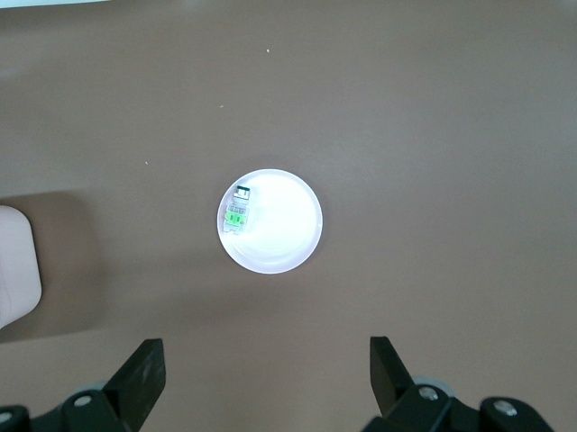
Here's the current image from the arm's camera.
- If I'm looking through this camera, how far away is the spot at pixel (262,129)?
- I'd say 61.7 cm.
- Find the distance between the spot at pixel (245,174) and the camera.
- Depth: 62.1 cm.
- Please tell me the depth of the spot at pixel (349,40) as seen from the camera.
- It's 61.3 cm away.
